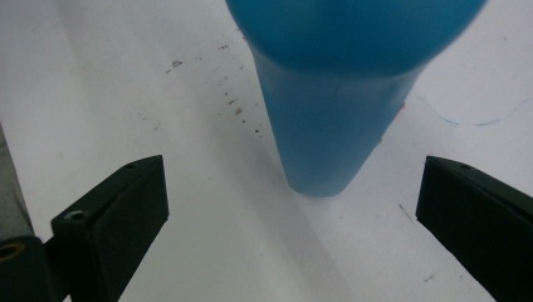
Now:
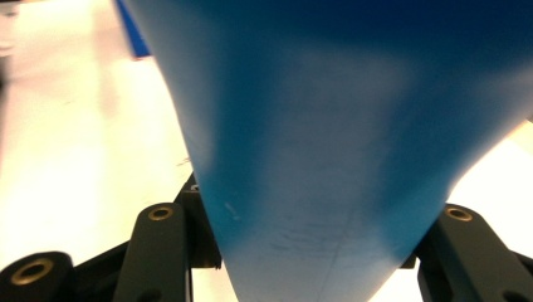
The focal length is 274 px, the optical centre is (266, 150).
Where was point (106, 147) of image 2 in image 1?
[90, 68]
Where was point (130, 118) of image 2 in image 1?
[105, 29]
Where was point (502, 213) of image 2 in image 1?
out of view
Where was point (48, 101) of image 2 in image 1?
[16, 27]
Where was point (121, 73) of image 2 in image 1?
out of view
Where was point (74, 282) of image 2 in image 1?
on the gripper
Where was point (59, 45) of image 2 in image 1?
out of view
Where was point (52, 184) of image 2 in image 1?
[53, 116]
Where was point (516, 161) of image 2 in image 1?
out of view
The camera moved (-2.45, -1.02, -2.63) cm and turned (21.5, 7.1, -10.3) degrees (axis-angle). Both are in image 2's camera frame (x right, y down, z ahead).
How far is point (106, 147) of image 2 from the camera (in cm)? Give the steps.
In image 1: (90, 68)
Lens distortion: small
Corrected for the turn = (90, 68) rotated by (-21.5, -7.1, 10.3) degrees = (60, 137)
Parallax in x = 60 - 106 = -46 px
Pixels from centre = 60 - 266 = -206 px
Depth = (focal length · move right - pixels from centre · move ahead) / parallax = (274 · (-2.45) - (-206) · (-2.63)) / (-46) = (-671.3 - 541.78) / (-46) = -1213.08 / (-46) = 26.4 cm
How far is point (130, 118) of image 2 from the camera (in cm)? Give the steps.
In image 1: (105, 29)
Lens distortion: small
Corrected for the turn = (105, 29) rotated by (-21.5, -7.1, 10.3) degrees = (92, 106)
Parallax in x = 92 - 130 = -38 px
Pixels from centre = 92 - 266 = -174 px
Depth = (focal length · move right - pixels from centre · move ahead) / parallax = (274 · (-2.45) - (-174) · (-2.63)) / (-38) = (-671.3 - 457.62) / (-38) = -1128.92 / (-38) = 29.7 cm
